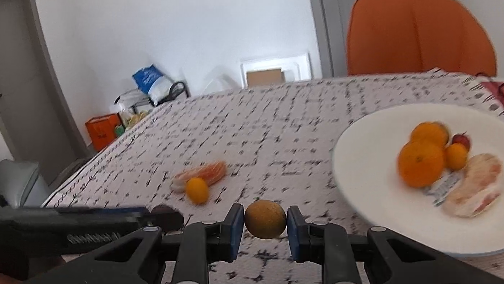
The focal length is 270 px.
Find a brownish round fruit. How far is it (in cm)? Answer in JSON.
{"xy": [264, 218], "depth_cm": 11.7}
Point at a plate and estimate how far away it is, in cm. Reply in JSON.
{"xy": [366, 151], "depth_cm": 24.4}
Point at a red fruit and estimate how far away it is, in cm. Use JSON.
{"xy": [458, 138], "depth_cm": 21.7}
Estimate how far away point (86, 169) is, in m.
0.396
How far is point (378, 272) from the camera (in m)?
0.071
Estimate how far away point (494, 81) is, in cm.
34.4
